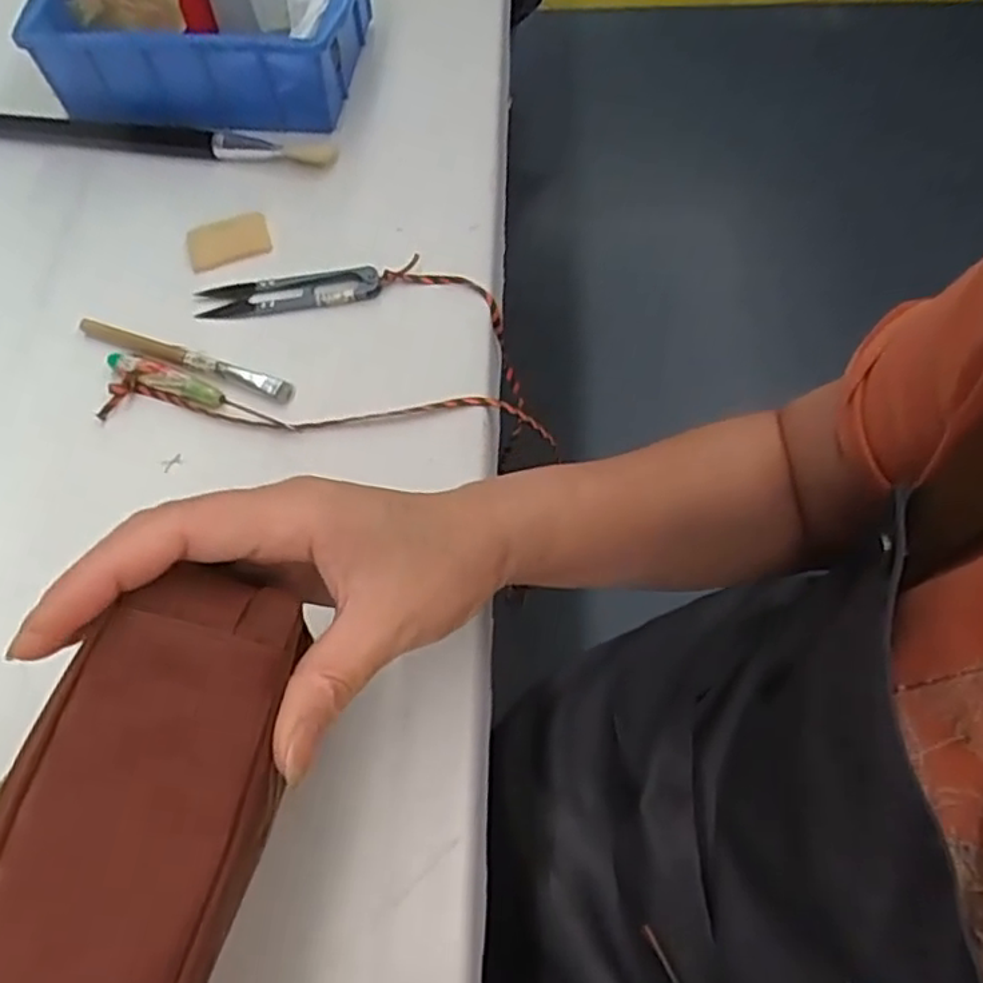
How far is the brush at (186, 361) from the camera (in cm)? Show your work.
Opposite edges: (80, 323), (293, 396)
Physical span parallel to the image plane ≈ 11.8 cm
Span in pixels = √((293 - 80)² + (396 - 323)²) = 225 px
Focal length ≈ 790 px
Depth = focal length · physical span / span in pixels = 790 · 11.8 / 225 = 41.4 cm
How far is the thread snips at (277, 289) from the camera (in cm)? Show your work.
Opposite edges: (198, 312), (382, 288)
Physical span parallel to the image plane ≈ 10.2 cm
Span in pixels = √((382 - 198)² + (312 - 288)²) = 186 px
Depth = focal length · physical span / span in pixels = 790 · 10.2 / 186 = 43.3 cm
